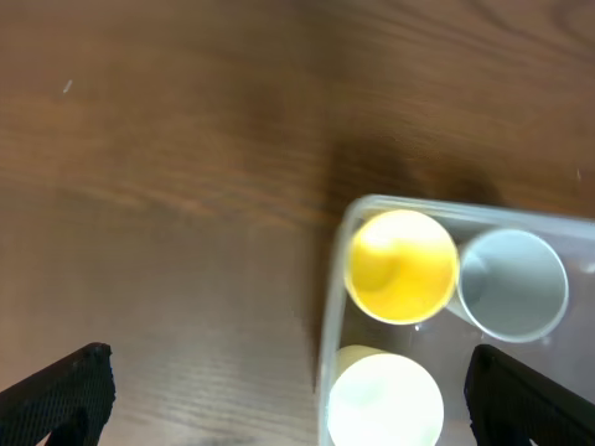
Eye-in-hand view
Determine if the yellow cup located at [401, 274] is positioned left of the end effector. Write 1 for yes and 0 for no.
0
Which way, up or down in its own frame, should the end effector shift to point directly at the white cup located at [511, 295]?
down
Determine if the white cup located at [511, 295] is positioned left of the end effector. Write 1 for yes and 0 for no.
0
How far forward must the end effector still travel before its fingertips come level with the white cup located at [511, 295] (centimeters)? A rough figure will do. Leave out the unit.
19
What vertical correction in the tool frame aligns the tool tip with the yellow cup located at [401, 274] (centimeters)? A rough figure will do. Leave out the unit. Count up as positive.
-12
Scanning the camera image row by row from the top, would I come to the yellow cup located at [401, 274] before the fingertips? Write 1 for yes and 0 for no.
1
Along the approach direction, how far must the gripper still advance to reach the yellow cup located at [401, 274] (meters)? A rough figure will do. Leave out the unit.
0.22
